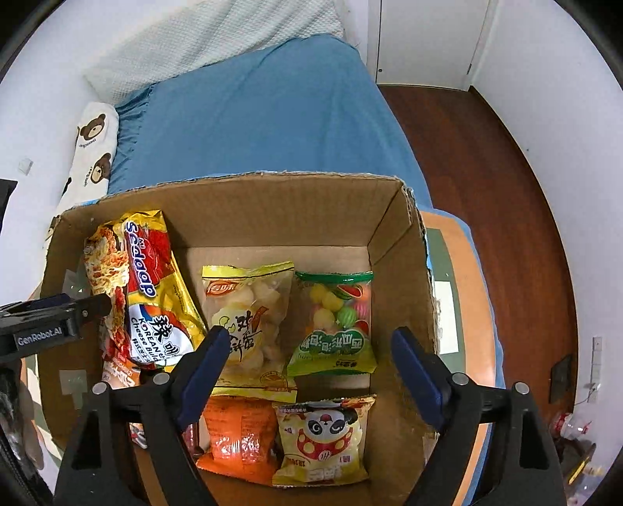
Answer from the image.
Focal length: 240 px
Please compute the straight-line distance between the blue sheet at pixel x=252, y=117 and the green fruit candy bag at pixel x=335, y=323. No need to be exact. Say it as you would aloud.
thirty-one inches
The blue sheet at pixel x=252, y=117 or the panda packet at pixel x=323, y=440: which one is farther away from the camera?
the blue sheet
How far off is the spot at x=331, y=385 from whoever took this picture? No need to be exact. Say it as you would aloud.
eight inches
